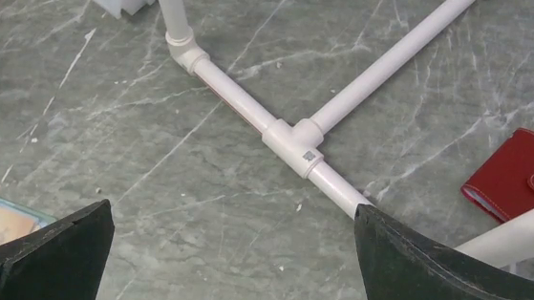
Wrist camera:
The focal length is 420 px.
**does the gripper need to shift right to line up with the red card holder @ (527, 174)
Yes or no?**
yes

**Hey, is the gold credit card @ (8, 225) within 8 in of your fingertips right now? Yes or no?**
no

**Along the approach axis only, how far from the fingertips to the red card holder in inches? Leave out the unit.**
7.2

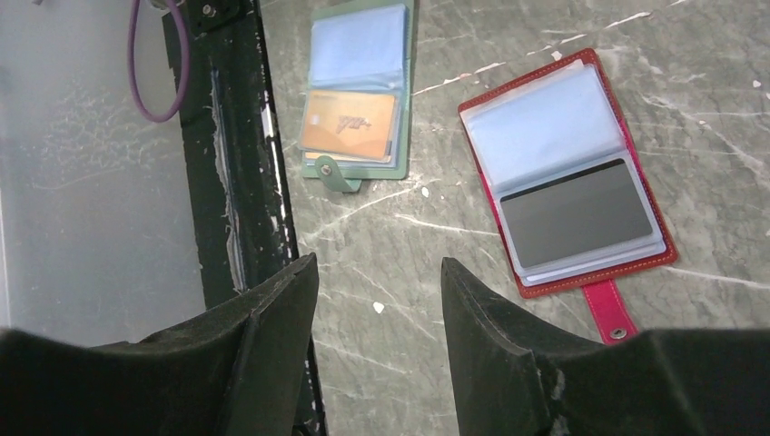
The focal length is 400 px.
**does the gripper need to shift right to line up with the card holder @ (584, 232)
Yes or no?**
yes

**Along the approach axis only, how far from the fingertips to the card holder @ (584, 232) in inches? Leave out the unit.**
3.2

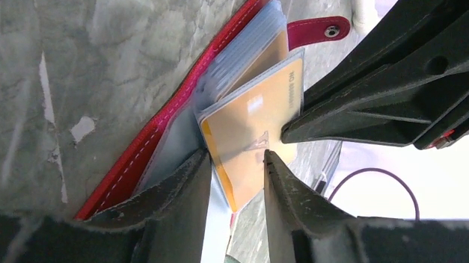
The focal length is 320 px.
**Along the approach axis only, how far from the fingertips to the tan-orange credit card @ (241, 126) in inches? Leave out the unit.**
0.3

